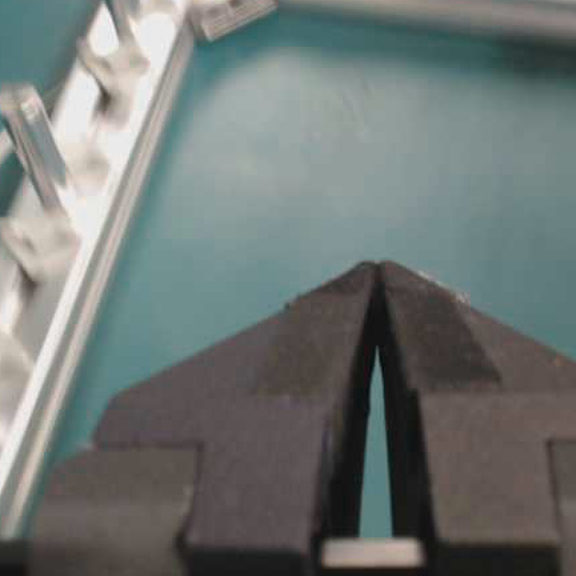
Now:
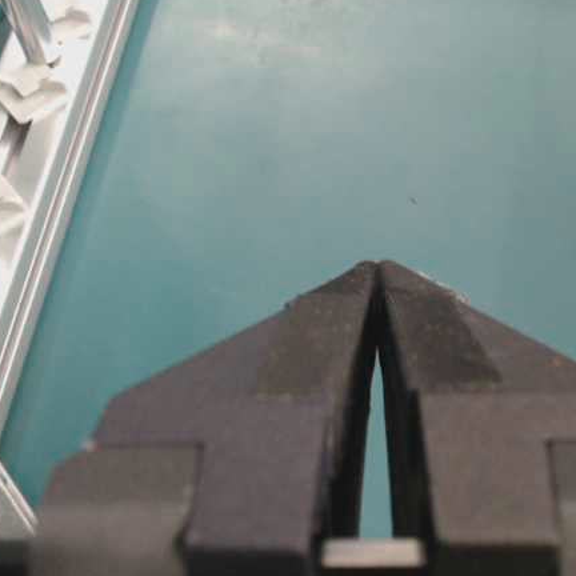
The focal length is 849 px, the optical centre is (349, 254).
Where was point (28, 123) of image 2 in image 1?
[39, 276]
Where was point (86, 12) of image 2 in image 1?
[106, 157]
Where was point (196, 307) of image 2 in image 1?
hidden
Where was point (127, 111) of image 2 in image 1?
[144, 254]
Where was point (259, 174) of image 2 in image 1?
hidden
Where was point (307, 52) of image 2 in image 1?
[331, 193]
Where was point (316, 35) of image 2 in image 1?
[341, 175]
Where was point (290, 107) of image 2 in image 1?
[312, 252]
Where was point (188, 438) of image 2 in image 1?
on the gripper
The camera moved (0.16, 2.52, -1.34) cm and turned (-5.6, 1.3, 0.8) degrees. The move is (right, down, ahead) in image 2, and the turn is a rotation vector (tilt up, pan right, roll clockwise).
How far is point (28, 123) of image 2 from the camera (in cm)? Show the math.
Match in image 1: (39, 276)
Lens distortion: small
Without the rotation = (39, 276) rotated by (5.6, -1.3, -0.8) degrees = (16, 197)
Shift in y = 197 − 123 = 74 px
Pixels from centre = 197 − 254 = -57 px
Depth = (focal length × move down − pixels from centre × move ahead) / shift = (849 × 2.52 − (-57) × (-1.34)) / 74 = (2139.48 − 76.38) / 74 = 2063.1 / 74 = 27.9 cm
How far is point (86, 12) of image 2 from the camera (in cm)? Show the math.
Match in image 1: (106, 157)
Lens distortion: small
Without the rotation = (106, 157) rotated by (5.6, -1.3, -0.8) degrees = (79, 74)
Shift in y = 74 − 12 = 62 px
Pixels from centre = 74 − 254 = -180 px
Depth = (focal length × move down − pixels from centre × move ahead) / shift = (849 × 2.52 − (-180) × (-1.34)) / 62 = (2139.48 − 241.2) / 62 = 1898.28 / 62 = 30.6 cm
